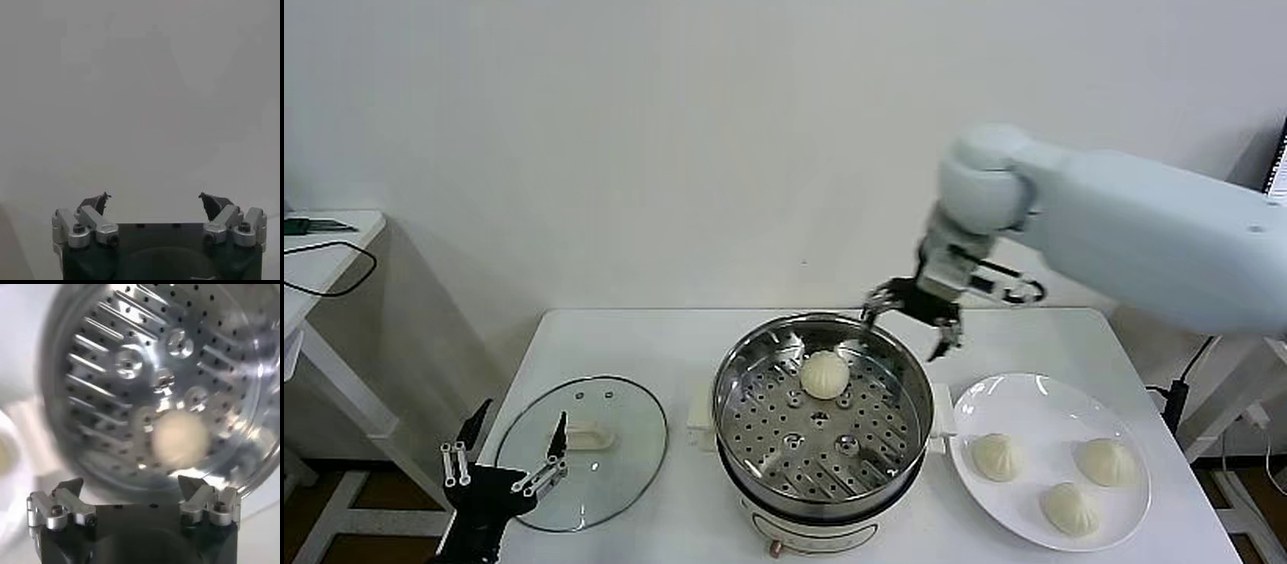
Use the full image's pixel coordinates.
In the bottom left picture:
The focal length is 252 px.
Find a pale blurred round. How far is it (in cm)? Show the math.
Pixel: (178, 438)
Endpoints: (178, 410), (182, 468)
Size in the image = sqrt((182 - 178)^2 + (468 - 410)^2) = 58 px
Actual size ≈ 7.1 cm
Distance = focal length * actual size / size in the image = 252 * 7.1 / 58 = 30.8 cm
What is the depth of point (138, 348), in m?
0.314
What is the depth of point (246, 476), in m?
0.283
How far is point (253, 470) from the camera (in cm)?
28.4
